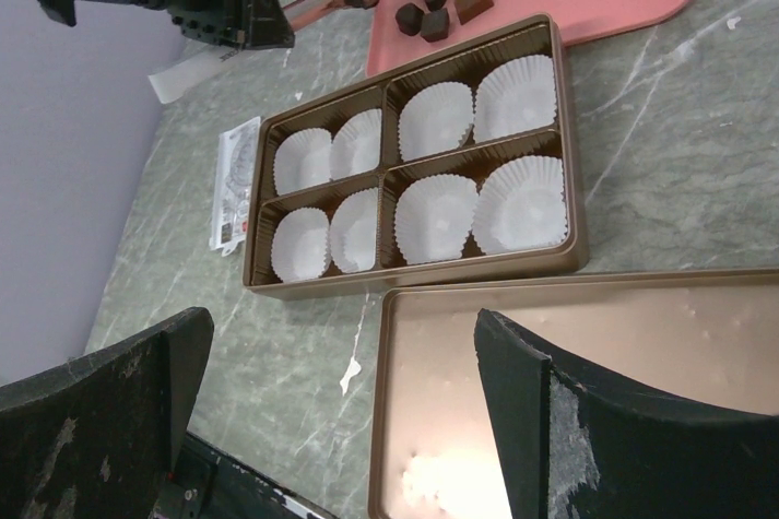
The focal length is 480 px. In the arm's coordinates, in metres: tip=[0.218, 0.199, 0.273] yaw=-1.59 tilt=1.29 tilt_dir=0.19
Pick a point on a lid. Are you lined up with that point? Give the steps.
Lid: at (697, 333)
Going straight down, the gripper lands at: (559, 383)
Error right in the picture ~ 0.091 m
Error up in the picture ~ 0.027 m
Picture right, in the arm's axes = (cos(yaw), sin(yaw)) = (cos(-1.59), sin(-1.59)) = (-0.019, -1.000)
Picture up, in the arm's axes = (-sin(yaw), cos(yaw)) = (1.000, -0.019)
Move = error right * picture right + error up * picture up = 0.091 * (-0.019, -1.000) + 0.027 * (1.000, -0.019) = (0.025, -0.092) m
New position = tip + move = (0.218, 0.199) + (0.025, -0.092) = (0.243, 0.107) m
Length of the move = sqrt(0.025**2 + (-0.092)**2) = 0.095 m
Lined up (within 0.02 m)? 0.095 >= 0.02, so no
